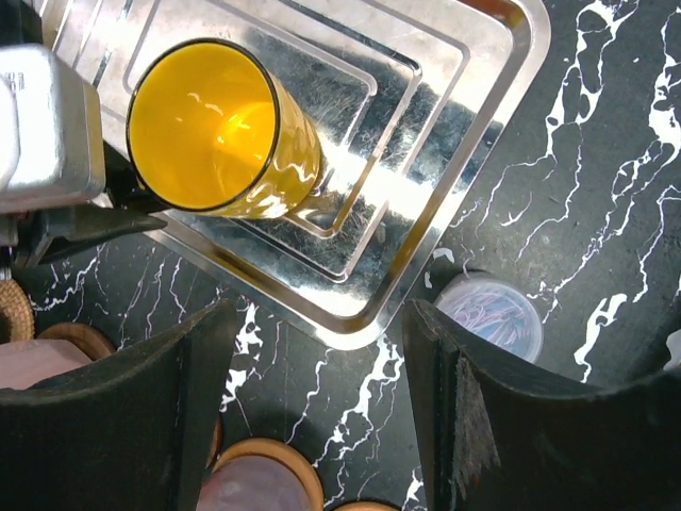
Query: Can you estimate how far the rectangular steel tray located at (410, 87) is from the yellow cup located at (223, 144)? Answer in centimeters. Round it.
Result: Somewhere around 13 cm.
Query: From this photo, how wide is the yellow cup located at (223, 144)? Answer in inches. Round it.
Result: About 4 in across.
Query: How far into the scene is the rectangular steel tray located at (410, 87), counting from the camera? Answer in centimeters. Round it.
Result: I'd say 28 cm.
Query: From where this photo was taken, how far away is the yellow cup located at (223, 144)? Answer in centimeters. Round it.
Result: 29 cm from the camera.
